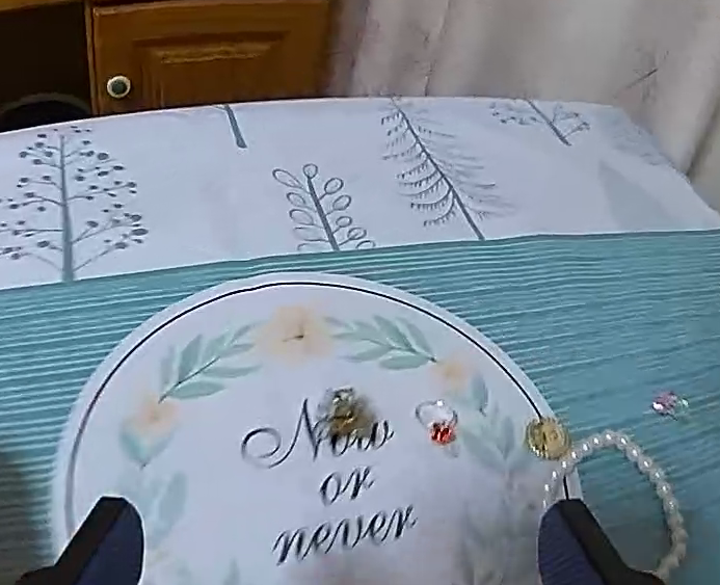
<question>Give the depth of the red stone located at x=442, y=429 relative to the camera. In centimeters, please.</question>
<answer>25.2 centimetres</answer>
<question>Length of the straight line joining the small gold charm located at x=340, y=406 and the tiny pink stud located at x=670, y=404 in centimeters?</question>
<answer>16.4 centimetres</answer>
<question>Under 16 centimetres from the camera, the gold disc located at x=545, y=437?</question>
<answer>no</answer>
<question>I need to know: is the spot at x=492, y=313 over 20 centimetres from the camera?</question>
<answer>yes</answer>
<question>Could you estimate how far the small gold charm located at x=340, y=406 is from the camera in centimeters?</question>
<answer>25.2 centimetres</answer>
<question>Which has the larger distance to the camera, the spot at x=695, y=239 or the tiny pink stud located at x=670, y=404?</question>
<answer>the spot at x=695, y=239</answer>
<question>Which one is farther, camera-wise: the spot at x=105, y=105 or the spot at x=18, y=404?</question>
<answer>the spot at x=105, y=105</answer>
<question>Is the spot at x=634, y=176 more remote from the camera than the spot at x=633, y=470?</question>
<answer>yes</answer>
